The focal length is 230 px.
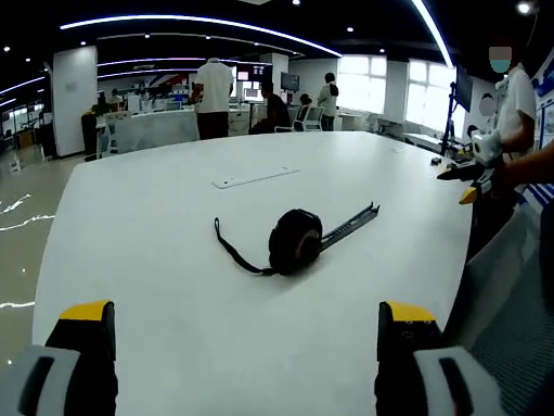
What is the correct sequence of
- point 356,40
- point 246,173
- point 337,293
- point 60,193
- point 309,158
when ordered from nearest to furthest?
point 337,293, point 246,173, point 309,158, point 60,193, point 356,40

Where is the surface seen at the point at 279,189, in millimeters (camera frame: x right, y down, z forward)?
(6, -51, 627)

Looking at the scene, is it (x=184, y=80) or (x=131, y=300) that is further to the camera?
(x=184, y=80)

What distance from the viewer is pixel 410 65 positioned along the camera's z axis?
14.127 ft

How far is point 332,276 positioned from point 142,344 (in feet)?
0.93

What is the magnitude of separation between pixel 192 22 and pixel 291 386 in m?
5.77

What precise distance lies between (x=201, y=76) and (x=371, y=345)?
10.388 feet

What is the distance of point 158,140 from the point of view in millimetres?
995

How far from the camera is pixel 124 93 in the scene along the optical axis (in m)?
4.62

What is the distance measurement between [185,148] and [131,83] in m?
6.16

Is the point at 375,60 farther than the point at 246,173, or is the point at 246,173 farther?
the point at 375,60

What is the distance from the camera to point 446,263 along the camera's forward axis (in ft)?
1.21

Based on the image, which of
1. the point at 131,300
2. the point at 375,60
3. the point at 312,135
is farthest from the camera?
the point at 375,60

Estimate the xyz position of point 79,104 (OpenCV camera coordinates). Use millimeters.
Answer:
(-4325, -2286, 3238)

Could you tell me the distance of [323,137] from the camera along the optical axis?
1.50m

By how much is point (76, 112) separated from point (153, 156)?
4928 mm

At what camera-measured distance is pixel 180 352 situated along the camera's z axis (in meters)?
0.20

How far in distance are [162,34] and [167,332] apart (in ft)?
19.20

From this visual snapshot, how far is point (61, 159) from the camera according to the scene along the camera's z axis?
333.8 centimetres

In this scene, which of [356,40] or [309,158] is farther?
[356,40]

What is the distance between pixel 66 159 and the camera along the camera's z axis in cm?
339.2

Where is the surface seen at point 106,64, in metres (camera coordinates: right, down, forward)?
(-4.383, -3.780, 3.837)

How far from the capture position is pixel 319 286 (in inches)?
12.61
